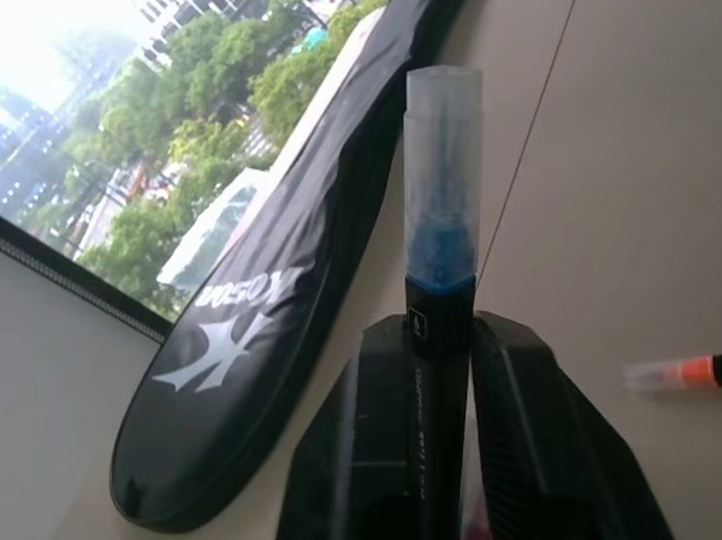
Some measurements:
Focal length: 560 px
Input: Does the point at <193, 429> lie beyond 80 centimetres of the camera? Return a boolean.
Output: false
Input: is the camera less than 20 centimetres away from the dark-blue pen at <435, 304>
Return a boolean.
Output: true
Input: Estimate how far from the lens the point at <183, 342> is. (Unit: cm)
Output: about 46.0 centimetres
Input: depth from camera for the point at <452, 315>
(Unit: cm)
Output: about 9.0 centimetres
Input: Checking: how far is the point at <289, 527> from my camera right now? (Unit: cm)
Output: about 6.0 centimetres
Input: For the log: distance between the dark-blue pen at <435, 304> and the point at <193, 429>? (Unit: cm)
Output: about 32.5 centimetres
